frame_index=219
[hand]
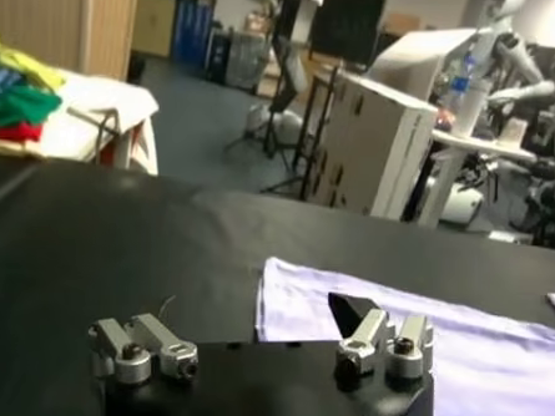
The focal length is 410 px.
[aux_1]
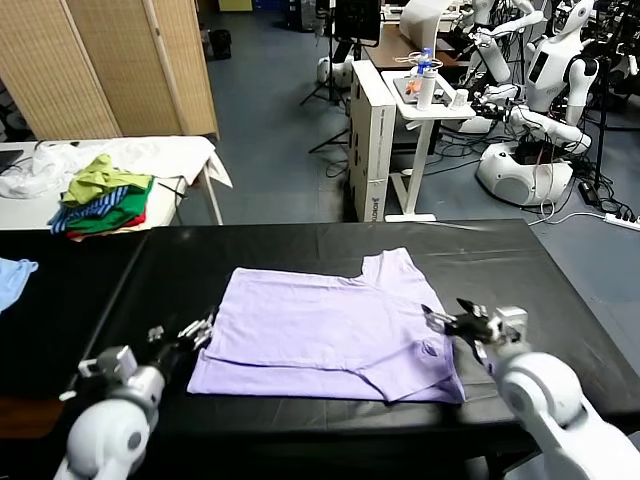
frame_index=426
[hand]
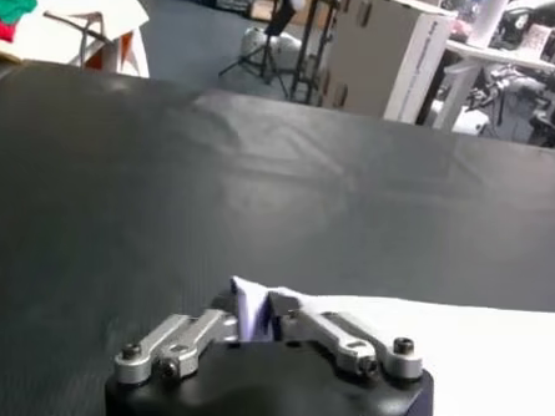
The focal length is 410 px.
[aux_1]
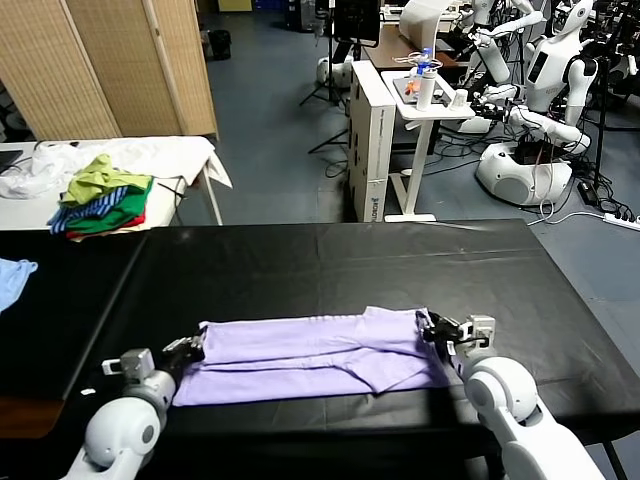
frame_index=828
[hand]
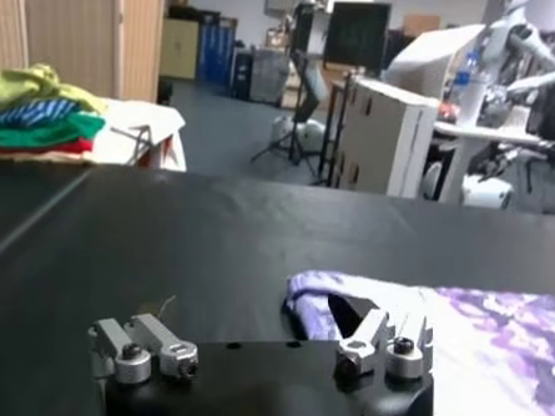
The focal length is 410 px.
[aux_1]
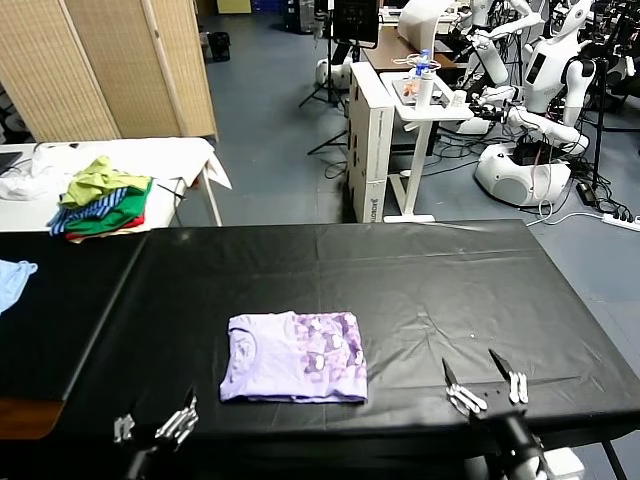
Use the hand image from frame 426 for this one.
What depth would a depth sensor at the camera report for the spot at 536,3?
I'd say 2.46 metres.

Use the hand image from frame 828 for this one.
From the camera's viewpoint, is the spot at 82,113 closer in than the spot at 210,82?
yes

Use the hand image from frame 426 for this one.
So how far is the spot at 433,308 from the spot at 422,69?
That's roughly 1.14 metres.

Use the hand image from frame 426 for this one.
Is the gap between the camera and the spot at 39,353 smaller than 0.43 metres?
yes

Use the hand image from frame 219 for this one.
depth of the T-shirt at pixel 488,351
Close to 0.39 metres.

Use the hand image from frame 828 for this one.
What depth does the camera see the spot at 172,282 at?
It's roughly 0.42 metres from the lens.

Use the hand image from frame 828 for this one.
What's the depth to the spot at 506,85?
It's about 2.98 metres away.

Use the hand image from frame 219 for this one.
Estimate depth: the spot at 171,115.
Its depth is about 3.95 metres.

